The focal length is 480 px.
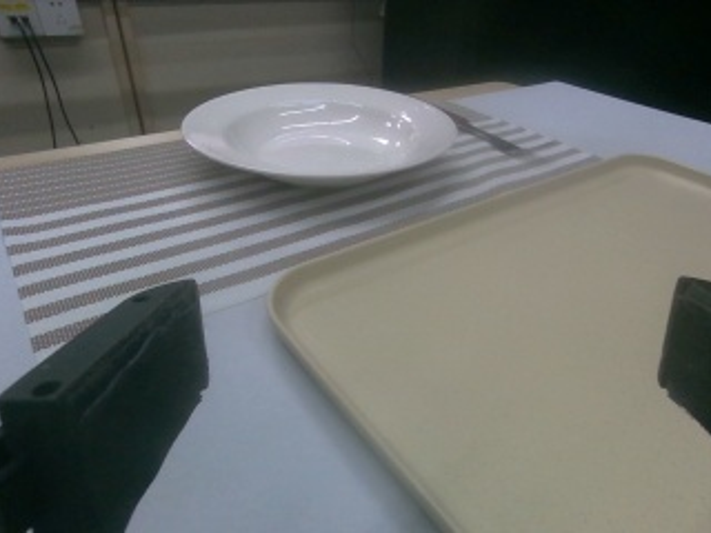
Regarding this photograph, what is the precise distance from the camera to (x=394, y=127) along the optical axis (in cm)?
42.7

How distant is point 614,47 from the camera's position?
0.964m

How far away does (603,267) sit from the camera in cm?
28.2

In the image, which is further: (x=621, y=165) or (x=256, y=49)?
(x=256, y=49)

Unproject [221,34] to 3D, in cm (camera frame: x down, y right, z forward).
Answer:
(-69.3, -39.9, 145.7)

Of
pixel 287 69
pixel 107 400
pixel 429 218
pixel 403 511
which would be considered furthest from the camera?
pixel 287 69

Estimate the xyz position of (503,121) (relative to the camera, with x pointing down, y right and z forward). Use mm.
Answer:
(-158, 161, 514)

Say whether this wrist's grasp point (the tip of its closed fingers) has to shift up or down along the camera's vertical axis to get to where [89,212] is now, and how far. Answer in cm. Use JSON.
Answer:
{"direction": "up", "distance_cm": 4.3}

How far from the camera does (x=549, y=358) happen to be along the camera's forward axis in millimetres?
219

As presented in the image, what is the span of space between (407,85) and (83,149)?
1335mm

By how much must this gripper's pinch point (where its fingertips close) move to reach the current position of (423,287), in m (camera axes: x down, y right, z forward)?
(0.004, 0.021, 0.148)

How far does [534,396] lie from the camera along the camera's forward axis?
0.201m

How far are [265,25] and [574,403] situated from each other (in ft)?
5.237

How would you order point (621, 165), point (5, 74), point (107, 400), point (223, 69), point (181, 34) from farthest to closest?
point (223, 69) > point (181, 34) > point (5, 74) > point (621, 165) > point (107, 400)

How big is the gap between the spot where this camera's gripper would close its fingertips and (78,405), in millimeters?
73

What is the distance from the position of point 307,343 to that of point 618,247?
21.3 cm

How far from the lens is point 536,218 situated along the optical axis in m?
0.329

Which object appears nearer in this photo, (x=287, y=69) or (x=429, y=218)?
(x=429, y=218)

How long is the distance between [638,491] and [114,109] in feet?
5.018

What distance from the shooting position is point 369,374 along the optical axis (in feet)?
0.688

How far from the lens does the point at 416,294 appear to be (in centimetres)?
25.6

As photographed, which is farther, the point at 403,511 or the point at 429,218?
the point at 429,218

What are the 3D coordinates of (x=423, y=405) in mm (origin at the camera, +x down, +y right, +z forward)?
(57, 28, 197)

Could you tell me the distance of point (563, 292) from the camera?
262 millimetres

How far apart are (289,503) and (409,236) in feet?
0.563

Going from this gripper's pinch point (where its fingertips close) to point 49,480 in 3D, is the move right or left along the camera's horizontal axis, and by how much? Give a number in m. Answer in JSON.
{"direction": "left", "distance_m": 0.053}

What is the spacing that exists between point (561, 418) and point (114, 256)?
249 mm
